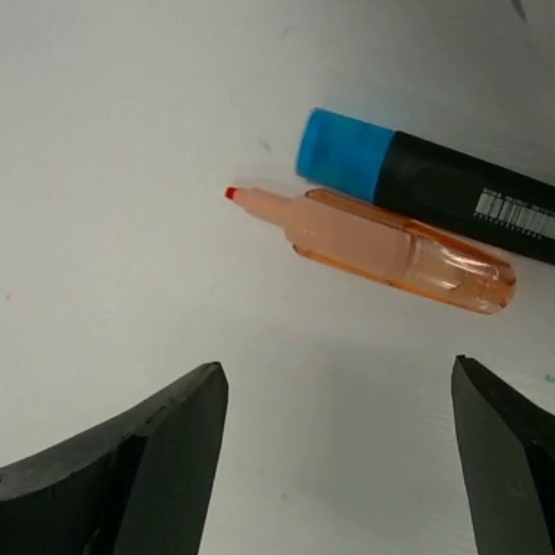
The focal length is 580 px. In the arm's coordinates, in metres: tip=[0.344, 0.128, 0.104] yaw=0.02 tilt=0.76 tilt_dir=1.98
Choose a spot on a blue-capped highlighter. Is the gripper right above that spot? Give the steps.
Blue-capped highlighter: pixel (454, 191)
Spot straight below the gripper: (418, 311)
Offset right in the image ≈ 0.017 m
Offset up in the image ≈ 0.045 m
Image right, in the arm's axes = (cos(yaw), sin(yaw)) = (cos(0.02), sin(0.02)) = (1.000, 0.020)
Image up, in the arm's axes = (-sin(yaw), cos(yaw)) = (-0.020, 1.000)
Move = offset right × image right + offset up × image up = 0.017 × (1.000, 0.020) + 0.045 × (-0.020, 1.000) = (0.016, 0.045) m
New position = tip + move = (0.344, 0.128) + (0.016, 0.045) = (0.360, 0.173) m
Distance to move = √(0.016² + 0.045²) = 0.048 m
Lined up (within 0.02 m)? 0.048 ≥ 0.02, so no
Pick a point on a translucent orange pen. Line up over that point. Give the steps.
Translucent orange pen: pixel (344, 233)
Spot straight below the gripper: (418, 311)
Offset right in the image ≈ -0.023 m
Offset up in the image ≈ 0.030 m
Image right, in the arm's axes = (cos(yaw), sin(yaw)) = (cos(0.02), sin(0.02)) = (1.000, 0.020)
Image up, in the arm's axes = (-sin(yaw), cos(yaw)) = (-0.020, 1.000)
Move = offset right × image right + offset up × image up = -0.023 × (1.000, 0.020) + 0.030 × (-0.020, 1.000) = (-0.024, 0.030) m
New position = tip + move = (0.344, 0.128) + (-0.024, 0.030) = (0.320, 0.158) m
Distance to move = √((-0.024)² + 0.030²) = 0.038 m
Lined up before moving (within 0.02 m)? 0.038 ≥ 0.02, so no
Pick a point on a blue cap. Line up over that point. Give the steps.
Blue cap: pixel (344, 150)
Spot straight below the gripper: (418, 311)
Offset right in the image ≈ -0.021 m
Offset up in the image ≈ 0.059 m
Image right, in the arm's axes = (cos(yaw), sin(yaw)) = (cos(0.02), sin(0.02)) = (1.000, 0.020)
Image up, in the arm's axes = (-sin(yaw), cos(yaw)) = (-0.020, 1.000)
Move = offset right × image right + offset up × image up = -0.021 × (1.000, 0.020) + 0.059 × (-0.020, 1.000) = (-0.022, 0.059) m
New position = tip + move = (0.344, 0.128) + (-0.022, 0.059) = (0.322, 0.187) m
Distance to move = √((-0.022)² + 0.059²) = 0.063 m
Lined up before moving (within 0.02 m)? 0.063 ≥ 0.02, so no
